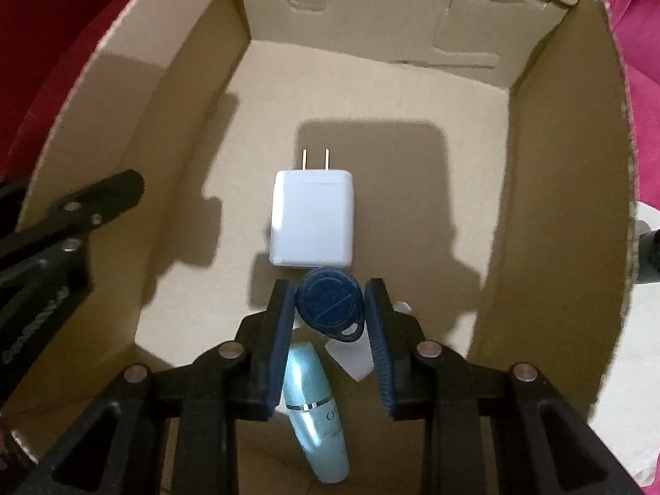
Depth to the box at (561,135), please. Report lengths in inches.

4.9 in

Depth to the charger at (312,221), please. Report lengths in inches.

6.4 in

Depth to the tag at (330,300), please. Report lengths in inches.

4.7 in

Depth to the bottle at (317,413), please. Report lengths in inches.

5.4 in

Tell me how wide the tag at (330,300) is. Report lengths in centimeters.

2.5 cm

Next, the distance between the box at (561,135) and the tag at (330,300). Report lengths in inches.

5.1 in

